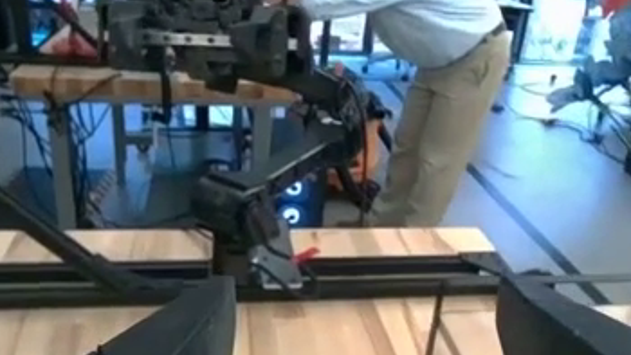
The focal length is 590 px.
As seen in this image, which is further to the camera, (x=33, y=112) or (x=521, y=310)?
(x=33, y=112)

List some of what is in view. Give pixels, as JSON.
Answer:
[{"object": "workbench", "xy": [112, 81]}]

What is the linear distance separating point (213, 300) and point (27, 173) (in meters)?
2.708

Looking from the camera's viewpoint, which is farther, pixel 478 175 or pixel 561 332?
pixel 478 175

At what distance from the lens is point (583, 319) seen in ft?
0.270

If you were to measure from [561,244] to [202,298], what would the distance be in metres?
2.854

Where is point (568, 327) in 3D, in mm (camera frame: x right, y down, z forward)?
(35, 21, 80)

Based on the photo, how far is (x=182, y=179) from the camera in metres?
2.775

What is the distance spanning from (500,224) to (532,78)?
2509 mm

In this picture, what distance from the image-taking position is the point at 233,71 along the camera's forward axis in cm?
53.2

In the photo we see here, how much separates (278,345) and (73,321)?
23.9cm

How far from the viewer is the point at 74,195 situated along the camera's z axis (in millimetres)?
1786

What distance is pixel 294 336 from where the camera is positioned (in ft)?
2.229

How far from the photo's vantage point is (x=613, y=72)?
272 millimetres

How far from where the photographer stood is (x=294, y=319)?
2.312 feet

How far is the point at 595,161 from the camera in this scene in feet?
12.240

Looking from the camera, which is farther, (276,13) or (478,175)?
(478,175)

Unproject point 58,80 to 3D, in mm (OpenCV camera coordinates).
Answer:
(-689, -260, 1589)
